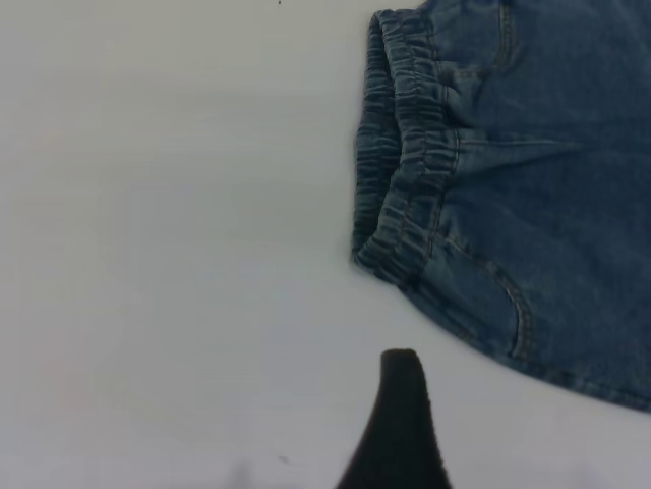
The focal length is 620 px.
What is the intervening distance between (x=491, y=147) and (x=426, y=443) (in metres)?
0.386

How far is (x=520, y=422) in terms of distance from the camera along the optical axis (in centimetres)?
41.6

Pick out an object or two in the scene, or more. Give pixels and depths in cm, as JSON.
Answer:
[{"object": "waistband", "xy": [402, 195], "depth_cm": 43.1}]

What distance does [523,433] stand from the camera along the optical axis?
414 mm

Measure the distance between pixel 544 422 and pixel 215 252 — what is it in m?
0.250

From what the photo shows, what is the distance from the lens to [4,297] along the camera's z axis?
15.99 inches

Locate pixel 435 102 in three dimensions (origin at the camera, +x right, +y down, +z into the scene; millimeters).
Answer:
(75, -108, 453)

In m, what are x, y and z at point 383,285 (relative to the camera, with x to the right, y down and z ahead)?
(0.036, 0.024, 0.437)

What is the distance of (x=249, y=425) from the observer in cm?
39.9

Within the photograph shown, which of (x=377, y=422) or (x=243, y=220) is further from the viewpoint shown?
(x=243, y=220)

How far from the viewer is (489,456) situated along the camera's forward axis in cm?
40.6

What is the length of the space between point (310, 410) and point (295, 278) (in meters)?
0.089

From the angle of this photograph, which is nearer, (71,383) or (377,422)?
(377,422)

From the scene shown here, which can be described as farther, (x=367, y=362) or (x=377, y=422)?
(x=367, y=362)

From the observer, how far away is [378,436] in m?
0.093

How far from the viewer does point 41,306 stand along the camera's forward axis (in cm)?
40.7

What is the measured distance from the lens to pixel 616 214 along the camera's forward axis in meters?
0.459

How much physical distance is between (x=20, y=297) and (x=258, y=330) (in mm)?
154
